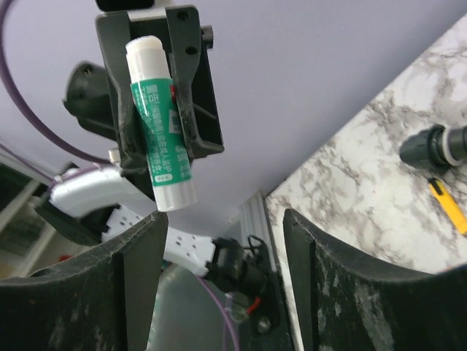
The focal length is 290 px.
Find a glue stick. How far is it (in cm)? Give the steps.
Position in the image: (153, 91)
Edge pixels: (141, 36), (178, 208)
Apparent size = sqrt((178 - 141)^2 + (208 - 36)^2) = 176 px
Actual size ≈ 7.7 cm
Distance from the camera = focal length * actual size / apparent size = 290 * 7.7 / 176 = 12.7 cm
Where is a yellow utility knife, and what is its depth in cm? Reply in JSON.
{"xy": [441, 195], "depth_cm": 39.8}
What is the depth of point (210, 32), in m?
0.209
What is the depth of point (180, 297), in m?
0.873
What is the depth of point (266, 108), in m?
0.694
